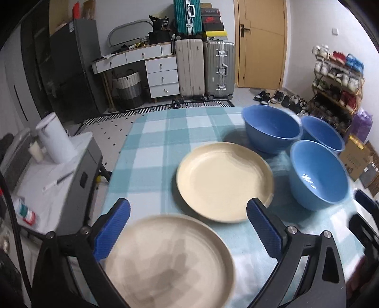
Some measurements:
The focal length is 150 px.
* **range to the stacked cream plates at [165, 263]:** 18.2 cm
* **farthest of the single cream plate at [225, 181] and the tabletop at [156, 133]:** the tabletop
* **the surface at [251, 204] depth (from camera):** 9.9 cm
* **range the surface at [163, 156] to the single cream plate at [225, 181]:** 16.5 cm
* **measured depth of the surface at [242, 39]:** 144.9 cm
